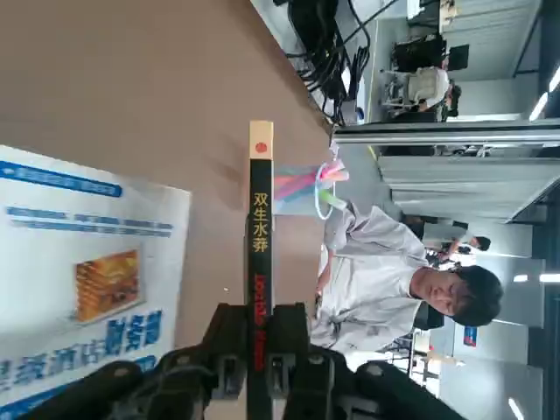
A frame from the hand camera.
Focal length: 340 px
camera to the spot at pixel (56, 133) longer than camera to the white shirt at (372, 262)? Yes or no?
no
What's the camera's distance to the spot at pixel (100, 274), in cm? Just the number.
24.7
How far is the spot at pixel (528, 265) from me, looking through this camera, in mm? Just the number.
5733
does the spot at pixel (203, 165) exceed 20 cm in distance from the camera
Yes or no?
yes
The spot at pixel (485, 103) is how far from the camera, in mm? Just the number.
5519
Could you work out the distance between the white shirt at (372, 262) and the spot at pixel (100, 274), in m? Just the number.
1.134
